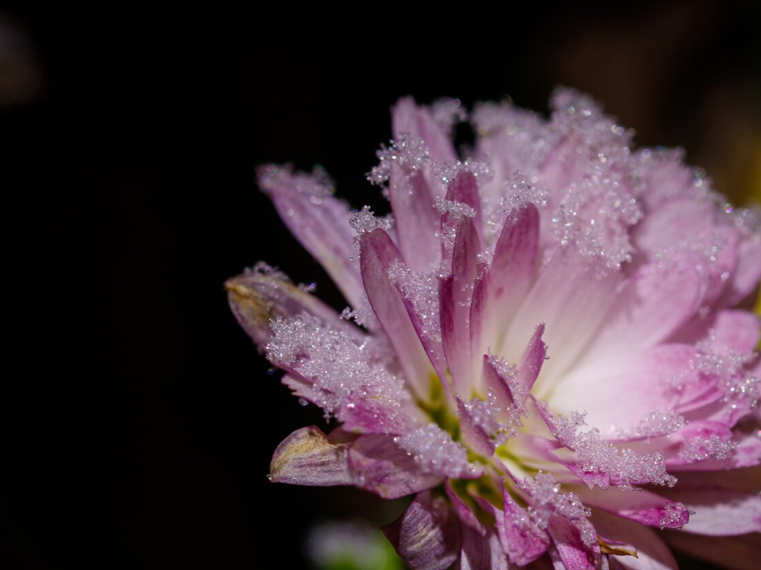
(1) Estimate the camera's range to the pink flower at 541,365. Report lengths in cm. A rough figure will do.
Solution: 9 centimetres
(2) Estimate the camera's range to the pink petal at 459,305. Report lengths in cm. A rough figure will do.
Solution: 9 centimetres
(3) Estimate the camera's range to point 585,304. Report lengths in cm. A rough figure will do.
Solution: 10 centimetres
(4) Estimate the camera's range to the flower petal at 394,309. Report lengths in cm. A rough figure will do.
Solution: 9 centimetres
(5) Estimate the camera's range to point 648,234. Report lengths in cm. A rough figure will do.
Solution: 11 centimetres
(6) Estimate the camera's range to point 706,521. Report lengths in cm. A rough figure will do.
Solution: 10 centimetres
